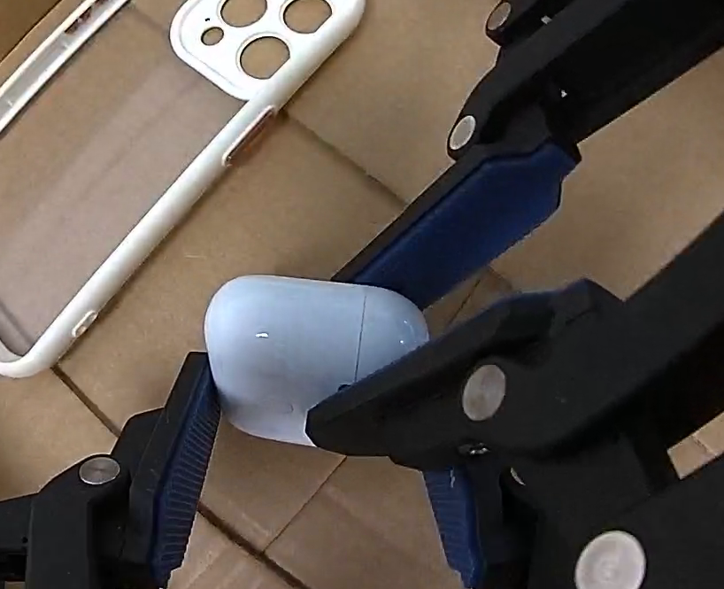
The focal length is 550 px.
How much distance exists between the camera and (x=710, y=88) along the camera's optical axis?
7.09 inches

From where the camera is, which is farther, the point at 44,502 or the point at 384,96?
the point at 384,96

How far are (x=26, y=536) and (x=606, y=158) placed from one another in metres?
0.192

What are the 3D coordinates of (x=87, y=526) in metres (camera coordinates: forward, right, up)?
(0.064, -0.037, -0.034)

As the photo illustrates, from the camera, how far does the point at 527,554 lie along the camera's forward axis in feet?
0.229

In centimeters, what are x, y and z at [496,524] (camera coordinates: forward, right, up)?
(7.5, 2.0, -3.5)

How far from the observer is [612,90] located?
0.081 metres

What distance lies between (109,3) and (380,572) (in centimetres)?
22.1

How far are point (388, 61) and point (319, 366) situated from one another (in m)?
0.115

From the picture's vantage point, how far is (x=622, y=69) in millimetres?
77

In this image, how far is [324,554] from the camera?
152mm

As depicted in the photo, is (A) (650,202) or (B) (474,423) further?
(A) (650,202)

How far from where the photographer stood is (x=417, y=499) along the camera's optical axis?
0.155 metres

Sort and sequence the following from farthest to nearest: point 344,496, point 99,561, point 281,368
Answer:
1. point 344,496
2. point 281,368
3. point 99,561

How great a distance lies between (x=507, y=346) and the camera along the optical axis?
2.73 inches

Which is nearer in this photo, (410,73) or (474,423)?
(474,423)

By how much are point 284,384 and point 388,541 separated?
0.073m

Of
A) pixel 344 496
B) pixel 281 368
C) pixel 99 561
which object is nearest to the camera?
pixel 99 561

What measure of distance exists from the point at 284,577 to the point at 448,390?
0.351ft

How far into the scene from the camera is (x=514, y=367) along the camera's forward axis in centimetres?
6.7

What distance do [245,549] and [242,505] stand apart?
1.5 centimetres

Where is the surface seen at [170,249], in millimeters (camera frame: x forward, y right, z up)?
(163, -59, 13)

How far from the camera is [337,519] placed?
0.504 feet
